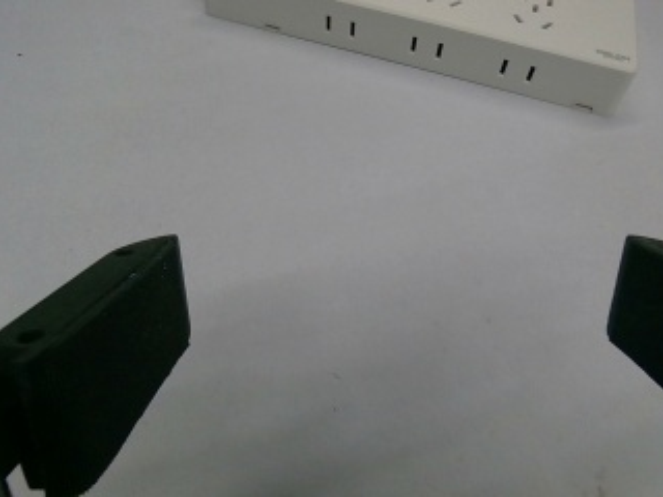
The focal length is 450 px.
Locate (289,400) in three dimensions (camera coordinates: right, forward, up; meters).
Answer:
(-0.012, 0.129, -0.043)

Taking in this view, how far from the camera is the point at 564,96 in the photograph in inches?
7.87

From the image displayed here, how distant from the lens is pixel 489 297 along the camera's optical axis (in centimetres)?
14.7

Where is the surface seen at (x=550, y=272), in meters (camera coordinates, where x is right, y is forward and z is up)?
(0.077, 0.152, -0.008)

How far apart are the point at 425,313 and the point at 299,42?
0.16 meters

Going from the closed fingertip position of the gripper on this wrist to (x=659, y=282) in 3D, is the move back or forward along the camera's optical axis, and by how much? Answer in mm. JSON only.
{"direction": "back", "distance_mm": 34}

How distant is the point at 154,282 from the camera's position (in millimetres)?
83

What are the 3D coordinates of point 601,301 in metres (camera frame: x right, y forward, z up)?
(0.092, 0.146, -0.018)

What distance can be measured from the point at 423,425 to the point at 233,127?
0.455 ft

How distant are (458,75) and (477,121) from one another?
3.1 centimetres

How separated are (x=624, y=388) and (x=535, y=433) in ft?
0.11

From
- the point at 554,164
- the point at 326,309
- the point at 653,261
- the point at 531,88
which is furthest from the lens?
the point at 531,88

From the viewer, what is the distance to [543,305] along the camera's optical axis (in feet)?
0.48

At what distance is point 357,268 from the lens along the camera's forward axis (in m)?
0.15

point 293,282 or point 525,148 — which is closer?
point 293,282

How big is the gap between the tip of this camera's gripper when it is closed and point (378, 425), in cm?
4.6

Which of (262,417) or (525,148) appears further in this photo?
(525,148)

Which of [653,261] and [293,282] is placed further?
[293,282]

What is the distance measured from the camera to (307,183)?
0.573 feet

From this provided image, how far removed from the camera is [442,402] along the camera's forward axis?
0.13 metres

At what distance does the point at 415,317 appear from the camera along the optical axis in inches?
5.62

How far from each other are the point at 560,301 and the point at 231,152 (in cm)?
13.6

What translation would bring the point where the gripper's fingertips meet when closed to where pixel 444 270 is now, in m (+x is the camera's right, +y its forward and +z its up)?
(0.020, 0.041, -0.001)

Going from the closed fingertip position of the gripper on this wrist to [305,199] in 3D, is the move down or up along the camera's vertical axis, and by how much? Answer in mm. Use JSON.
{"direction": "up", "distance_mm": 25}

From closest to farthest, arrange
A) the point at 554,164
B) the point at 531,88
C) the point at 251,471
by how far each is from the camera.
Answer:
the point at 251,471 < the point at 554,164 < the point at 531,88

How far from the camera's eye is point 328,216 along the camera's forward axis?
0.17 metres

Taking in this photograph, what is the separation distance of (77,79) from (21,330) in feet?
0.60
